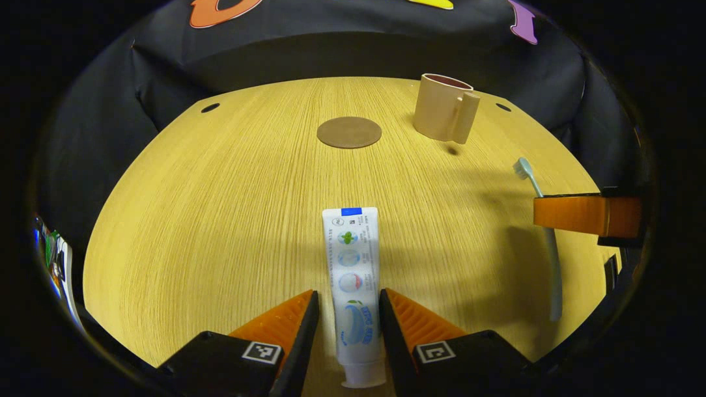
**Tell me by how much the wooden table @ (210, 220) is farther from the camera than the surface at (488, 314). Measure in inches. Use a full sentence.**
Along the depth axis, the wooden table @ (210, 220) lies beyond the surface at (488, 314) by 2.3 inches.

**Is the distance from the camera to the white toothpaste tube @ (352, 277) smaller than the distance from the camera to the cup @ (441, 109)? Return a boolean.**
true

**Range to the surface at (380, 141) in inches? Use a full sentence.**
As far as I can tell, the surface at (380, 141) is 10.4 inches from the camera.

